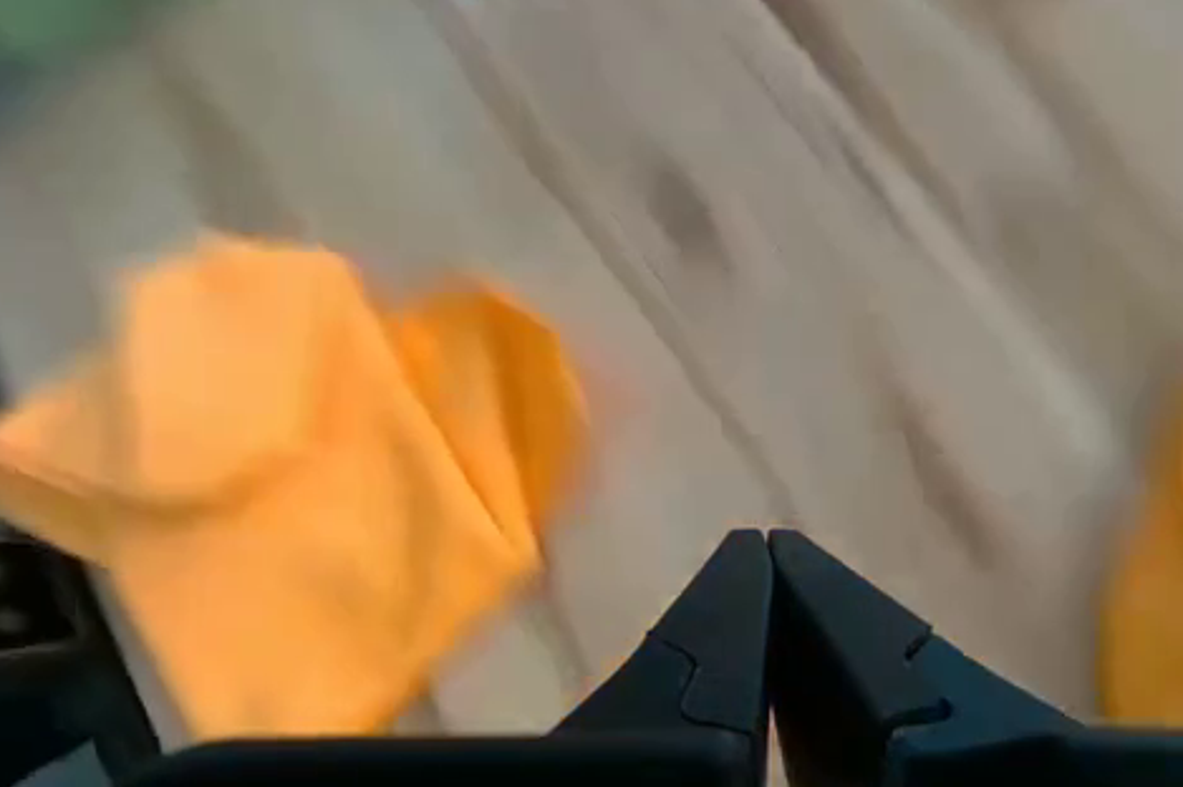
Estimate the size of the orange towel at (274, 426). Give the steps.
True size ≈ 16.0 cm
Opposite edges: (138, 278), (465, 633)
Apparent size = sqrt((465 - 138)^2 + (633 - 278)^2) = 483 px
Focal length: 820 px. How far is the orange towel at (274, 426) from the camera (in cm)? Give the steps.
Depth = focal length * true size / apparent size = 820 * 16.0 / 483 = 27.2 cm
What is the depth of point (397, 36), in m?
0.305
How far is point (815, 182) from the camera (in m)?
0.266
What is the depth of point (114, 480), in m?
0.248
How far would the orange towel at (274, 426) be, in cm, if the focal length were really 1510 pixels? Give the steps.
Depth = focal length * true size / apparent size = 1510 * 16.0 / 483 = 50.0 cm
